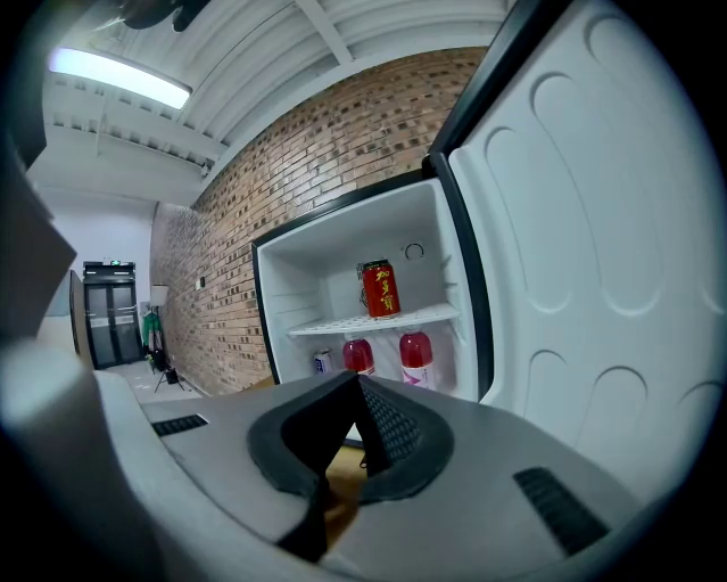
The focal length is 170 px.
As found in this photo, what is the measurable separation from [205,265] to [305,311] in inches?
61.39

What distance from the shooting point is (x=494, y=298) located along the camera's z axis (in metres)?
0.132

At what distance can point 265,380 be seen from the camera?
66.8 cm

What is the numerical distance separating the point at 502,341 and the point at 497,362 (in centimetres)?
2.3

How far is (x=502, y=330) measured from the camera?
0.128 m

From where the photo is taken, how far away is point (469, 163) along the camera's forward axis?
0.123m

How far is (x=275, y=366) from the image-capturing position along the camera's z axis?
1.105 ft

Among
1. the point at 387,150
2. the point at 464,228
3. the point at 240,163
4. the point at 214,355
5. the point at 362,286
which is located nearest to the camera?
the point at 464,228

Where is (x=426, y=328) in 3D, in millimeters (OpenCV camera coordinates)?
(147, 89, 387)

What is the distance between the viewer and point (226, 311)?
110.1cm

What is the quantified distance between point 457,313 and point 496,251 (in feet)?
0.451

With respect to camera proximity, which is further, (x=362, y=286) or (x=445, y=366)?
(x=362, y=286)

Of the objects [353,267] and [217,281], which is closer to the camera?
[353,267]

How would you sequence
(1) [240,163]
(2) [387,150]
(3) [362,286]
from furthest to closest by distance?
(1) [240,163]
(2) [387,150]
(3) [362,286]

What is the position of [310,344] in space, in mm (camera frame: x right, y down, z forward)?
(-140, 141, 432)

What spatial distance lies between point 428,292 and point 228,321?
1.403m

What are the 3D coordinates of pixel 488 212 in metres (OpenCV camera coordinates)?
(0.109, -0.068, 0.122)

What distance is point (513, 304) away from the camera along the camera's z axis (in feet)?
0.382

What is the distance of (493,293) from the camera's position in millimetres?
132

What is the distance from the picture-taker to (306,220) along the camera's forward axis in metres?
0.289

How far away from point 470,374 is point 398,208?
0.920 ft

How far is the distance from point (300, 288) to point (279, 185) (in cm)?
76.8
